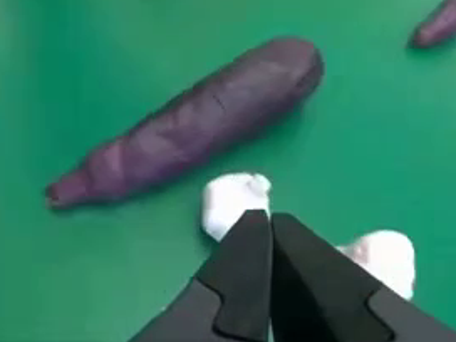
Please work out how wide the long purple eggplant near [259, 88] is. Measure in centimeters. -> 3.4 centimeters
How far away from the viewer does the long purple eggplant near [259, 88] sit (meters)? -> 0.279 meters
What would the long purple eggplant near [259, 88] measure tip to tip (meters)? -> 0.151 meters
